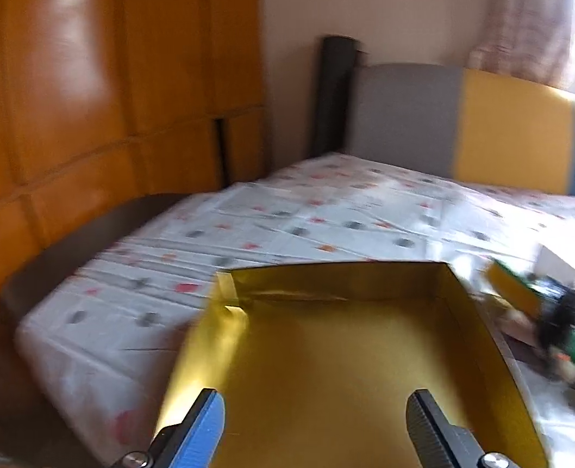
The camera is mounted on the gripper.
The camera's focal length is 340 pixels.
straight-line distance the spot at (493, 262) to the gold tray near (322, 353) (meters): 0.230
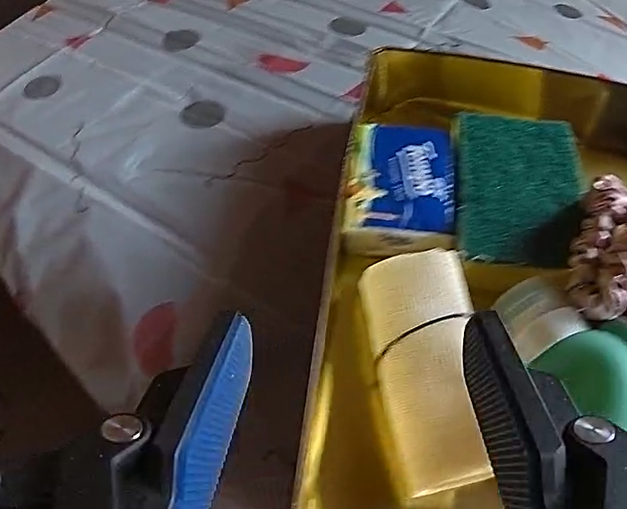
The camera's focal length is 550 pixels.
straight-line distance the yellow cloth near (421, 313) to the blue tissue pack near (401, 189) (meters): 0.073
